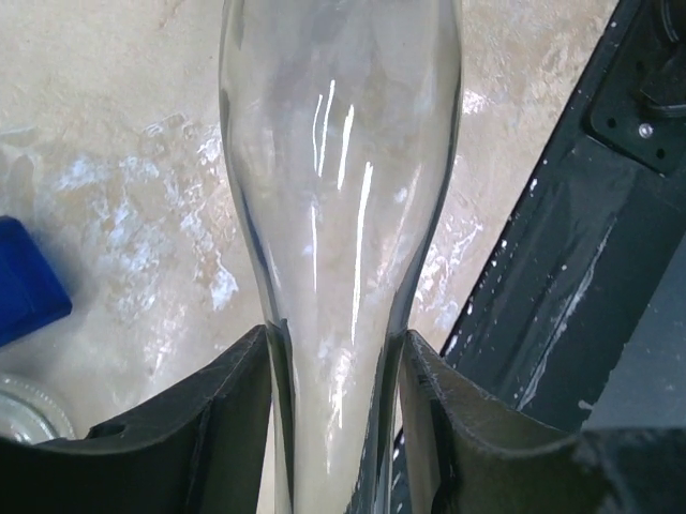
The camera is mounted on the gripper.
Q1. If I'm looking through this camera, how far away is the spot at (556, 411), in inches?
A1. 11.8 inches.

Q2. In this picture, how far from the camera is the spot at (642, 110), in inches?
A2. 11.3 inches.

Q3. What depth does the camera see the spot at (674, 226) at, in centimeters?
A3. 29.9 centimeters.

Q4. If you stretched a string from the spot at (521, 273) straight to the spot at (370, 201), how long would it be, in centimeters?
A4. 19.2 centimeters.

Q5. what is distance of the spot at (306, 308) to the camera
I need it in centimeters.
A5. 13.0 centimeters.

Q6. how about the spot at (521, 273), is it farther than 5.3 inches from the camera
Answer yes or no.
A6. Yes.

